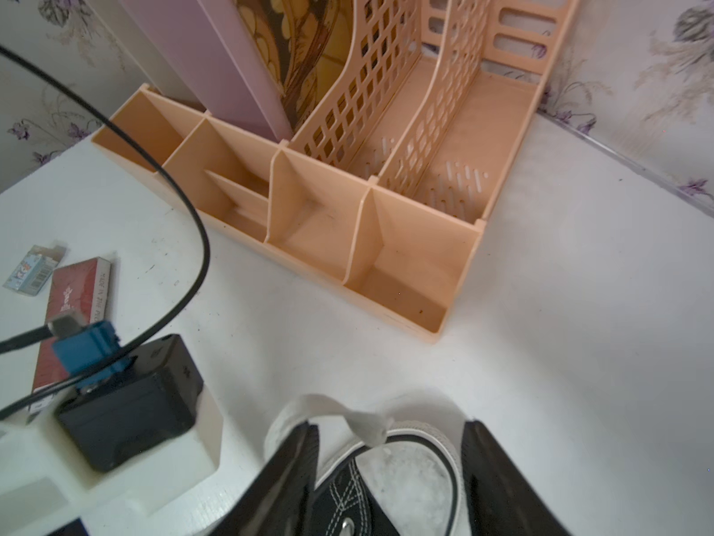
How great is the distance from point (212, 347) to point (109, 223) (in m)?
0.199

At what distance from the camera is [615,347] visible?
9.00 inches

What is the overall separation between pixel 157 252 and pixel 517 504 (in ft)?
1.222

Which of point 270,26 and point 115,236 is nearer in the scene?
point 270,26

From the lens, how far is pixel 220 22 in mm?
192

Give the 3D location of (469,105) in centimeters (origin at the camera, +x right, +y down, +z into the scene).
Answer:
(12.9, -17.2, 33.1)

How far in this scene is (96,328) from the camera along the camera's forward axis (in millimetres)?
116

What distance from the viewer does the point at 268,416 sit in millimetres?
255

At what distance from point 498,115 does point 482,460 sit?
345 millimetres

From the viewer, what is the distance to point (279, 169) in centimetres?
24.3

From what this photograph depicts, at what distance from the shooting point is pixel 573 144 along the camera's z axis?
308 millimetres

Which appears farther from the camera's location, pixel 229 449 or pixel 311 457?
pixel 229 449

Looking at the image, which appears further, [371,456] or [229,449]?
[229,449]

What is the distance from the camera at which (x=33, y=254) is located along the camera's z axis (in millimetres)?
342

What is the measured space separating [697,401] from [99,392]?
36.4 centimetres

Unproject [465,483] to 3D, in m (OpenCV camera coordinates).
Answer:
(0.029, 0.054, 0.078)

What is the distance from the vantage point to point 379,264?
0.281m

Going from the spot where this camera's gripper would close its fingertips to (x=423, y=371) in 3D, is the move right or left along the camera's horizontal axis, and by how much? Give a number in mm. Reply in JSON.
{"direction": "right", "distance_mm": 47}

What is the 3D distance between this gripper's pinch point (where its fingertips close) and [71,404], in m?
0.108

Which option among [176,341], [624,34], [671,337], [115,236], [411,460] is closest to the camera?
[176,341]

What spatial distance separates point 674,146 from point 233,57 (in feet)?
1.323

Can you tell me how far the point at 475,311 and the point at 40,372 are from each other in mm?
385

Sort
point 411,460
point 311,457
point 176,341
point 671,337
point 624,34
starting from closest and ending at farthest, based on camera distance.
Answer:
point 311,457
point 176,341
point 411,460
point 671,337
point 624,34

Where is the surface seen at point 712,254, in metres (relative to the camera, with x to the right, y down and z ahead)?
(0.322, -0.011, 0.243)

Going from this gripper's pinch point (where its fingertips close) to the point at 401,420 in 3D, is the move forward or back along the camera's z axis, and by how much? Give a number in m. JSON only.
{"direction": "forward", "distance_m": 0.140}

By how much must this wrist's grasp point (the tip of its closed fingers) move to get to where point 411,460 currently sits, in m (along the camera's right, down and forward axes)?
(0.027, 0.065, 0.096)

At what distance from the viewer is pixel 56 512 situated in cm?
11.1
